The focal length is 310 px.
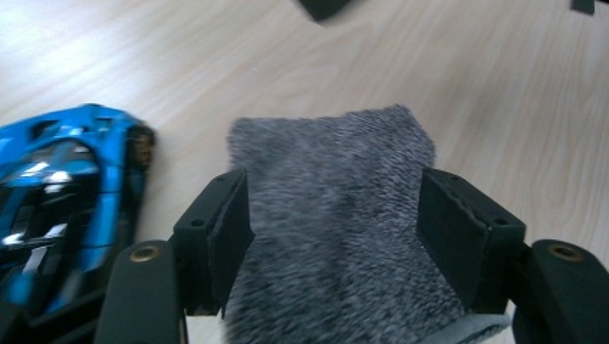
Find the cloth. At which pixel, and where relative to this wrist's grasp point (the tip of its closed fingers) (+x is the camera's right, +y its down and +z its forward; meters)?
[331, 156], offset (0.006, -0.016, 0.067)

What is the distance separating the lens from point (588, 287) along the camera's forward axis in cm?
5.5

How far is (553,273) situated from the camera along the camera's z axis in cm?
5.8

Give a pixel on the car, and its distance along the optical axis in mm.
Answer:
(65,187), 131 mm

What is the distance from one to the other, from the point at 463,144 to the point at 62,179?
219mm

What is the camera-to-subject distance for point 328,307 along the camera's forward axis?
128 mm

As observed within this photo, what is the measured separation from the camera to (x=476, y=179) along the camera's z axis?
186 millimetres

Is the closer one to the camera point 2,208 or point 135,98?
point 2,208

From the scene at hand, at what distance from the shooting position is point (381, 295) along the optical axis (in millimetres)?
139

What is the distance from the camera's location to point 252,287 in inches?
5.11

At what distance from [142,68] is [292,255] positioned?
0.170 m

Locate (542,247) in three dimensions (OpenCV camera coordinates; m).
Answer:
(0.050, 0.016, 0.065)

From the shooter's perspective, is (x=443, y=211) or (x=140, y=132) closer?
(x=443, y=211)

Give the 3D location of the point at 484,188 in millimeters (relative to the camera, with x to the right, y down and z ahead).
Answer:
(107, 10, 184)

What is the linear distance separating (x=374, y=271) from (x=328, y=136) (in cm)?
8.4

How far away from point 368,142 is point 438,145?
0.049 m

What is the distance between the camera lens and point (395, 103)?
0.215m

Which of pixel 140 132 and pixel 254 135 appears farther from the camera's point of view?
pixel 254 135

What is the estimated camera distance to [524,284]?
0.210 feet
